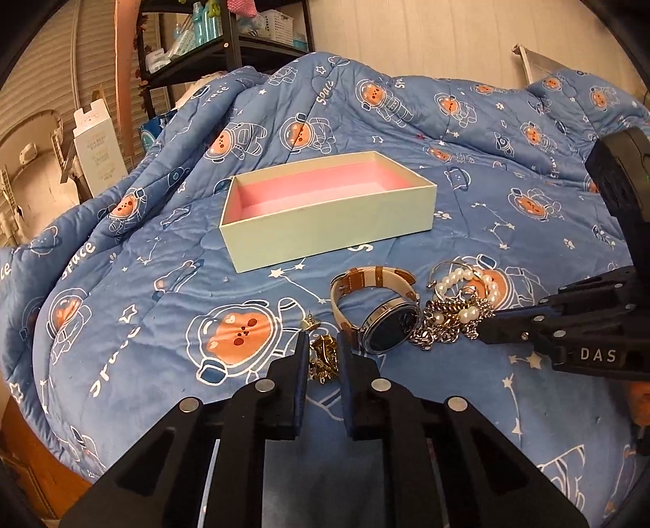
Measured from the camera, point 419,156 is 43.0 centimetres away.
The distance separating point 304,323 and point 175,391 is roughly 9.8 centimetres.
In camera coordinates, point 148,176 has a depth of 31.3 centimetres.
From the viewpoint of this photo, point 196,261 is 23.8 centimetres away.
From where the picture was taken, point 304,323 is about 16.3 centimetres away.
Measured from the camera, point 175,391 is 12.2 centimetres away.
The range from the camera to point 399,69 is 95.8 centimetres.
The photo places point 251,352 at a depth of 14.7 centimetres.
